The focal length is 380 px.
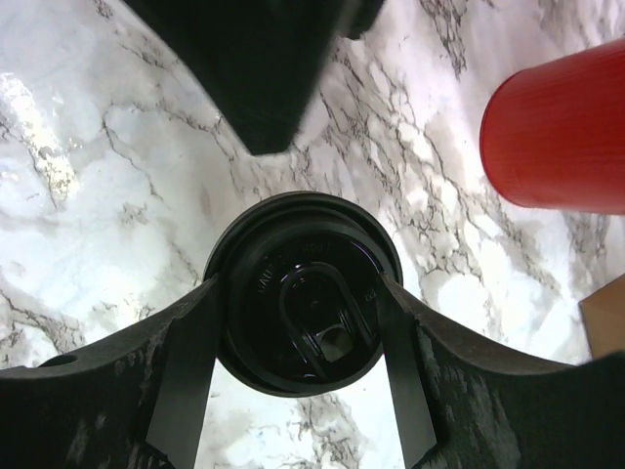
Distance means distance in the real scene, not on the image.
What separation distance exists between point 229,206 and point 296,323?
4.56 inches

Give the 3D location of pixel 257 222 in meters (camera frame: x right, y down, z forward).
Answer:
(-0.023, -0.006, 0.150)

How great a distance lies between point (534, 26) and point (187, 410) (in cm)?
33.7

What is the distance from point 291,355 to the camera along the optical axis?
5.92 inches

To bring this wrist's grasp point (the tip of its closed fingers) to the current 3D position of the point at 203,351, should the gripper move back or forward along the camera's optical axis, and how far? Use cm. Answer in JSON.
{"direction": "back", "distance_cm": 3.1}

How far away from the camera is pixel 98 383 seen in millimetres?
63

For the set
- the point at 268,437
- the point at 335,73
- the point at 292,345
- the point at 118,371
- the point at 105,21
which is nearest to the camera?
the point at 118,371

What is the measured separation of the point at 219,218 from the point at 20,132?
0.114m

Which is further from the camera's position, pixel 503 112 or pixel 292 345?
pixel 503 112

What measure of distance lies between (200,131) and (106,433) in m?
0.193

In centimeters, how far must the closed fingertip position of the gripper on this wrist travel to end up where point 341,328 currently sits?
2.4

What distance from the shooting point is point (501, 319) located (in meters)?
0.313

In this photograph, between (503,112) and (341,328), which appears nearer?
(341,328)

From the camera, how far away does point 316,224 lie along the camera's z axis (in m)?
0.146

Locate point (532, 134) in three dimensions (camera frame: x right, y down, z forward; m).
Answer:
(0.138, -0.065, 0.241)

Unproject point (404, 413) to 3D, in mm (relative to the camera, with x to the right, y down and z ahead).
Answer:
(25, 49, 105)

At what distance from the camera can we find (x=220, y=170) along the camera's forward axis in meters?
0.235

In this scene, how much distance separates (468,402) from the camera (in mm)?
62

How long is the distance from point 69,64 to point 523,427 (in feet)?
0.828

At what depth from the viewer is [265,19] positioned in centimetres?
6.5

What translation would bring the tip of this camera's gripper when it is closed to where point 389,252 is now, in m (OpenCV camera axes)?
(0.038, -0.013, 0.019)

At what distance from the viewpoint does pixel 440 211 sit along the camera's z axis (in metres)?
0.282

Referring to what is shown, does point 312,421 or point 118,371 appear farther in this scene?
point 312,421

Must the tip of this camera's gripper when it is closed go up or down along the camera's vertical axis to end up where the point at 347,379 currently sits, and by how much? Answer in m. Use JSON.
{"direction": "down", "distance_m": 0.039}

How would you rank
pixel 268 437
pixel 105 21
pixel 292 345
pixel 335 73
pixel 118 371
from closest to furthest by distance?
1. pixel 118 371
2. pixel 292 345
3. pixel 105 21
4. pixel 335 73
5. pixel 268 437

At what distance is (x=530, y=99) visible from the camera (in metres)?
0.245
